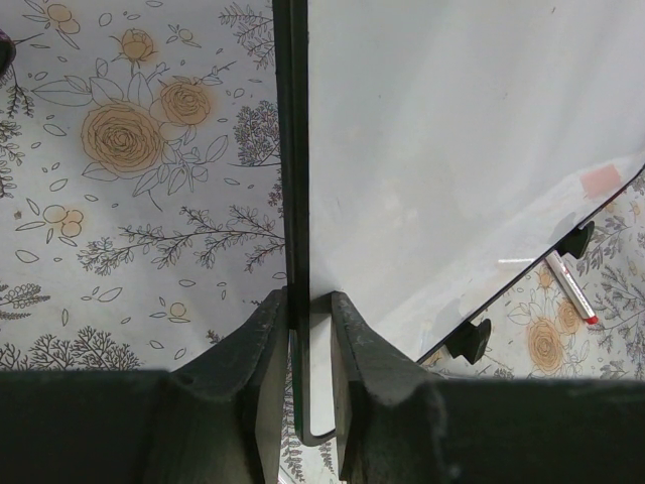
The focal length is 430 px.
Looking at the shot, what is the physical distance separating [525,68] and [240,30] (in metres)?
0.179

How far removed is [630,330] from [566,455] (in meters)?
0.454

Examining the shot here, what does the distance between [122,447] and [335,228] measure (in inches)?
4.00

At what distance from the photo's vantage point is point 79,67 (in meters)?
0.218

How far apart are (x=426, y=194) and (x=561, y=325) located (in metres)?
0.262

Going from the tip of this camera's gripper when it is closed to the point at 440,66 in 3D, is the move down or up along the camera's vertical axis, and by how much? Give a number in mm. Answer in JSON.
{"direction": "up", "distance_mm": 71}

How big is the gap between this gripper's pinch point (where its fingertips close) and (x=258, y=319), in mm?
39

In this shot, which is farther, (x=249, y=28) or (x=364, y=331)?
(x=249, y=28)

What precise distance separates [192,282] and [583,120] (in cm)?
22.0

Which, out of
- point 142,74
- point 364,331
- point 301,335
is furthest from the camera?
point 142,74

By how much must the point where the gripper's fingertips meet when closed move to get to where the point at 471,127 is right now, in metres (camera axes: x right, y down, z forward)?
(0.057, -0.061, 0.005)

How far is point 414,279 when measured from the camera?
18.6 centimetres

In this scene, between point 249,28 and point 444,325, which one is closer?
point 444,325

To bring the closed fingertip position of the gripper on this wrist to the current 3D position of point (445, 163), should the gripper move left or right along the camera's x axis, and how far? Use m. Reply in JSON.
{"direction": "right", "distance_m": 0.049}

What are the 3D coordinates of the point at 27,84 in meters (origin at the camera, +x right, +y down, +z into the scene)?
(-0.142, -0.076, 0.205)

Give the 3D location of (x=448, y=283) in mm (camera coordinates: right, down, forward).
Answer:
(63, 21, 217)

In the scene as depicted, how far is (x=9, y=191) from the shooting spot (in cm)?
19.1

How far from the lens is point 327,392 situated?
180 mm

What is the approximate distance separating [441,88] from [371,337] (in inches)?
3.10

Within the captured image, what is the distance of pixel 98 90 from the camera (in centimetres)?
22.0

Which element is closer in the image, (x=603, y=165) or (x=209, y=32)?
(x=209, y=32)

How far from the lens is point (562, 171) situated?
249 mm

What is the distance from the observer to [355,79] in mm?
105

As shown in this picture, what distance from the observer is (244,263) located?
0.236m

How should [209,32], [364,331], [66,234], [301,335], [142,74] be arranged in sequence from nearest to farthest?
[364,331], [301,335], [66,234], [142,74], [209,32]

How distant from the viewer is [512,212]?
22.7 centimetres

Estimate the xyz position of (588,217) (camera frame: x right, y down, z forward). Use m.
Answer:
(0.212, -0.020, 0.347)
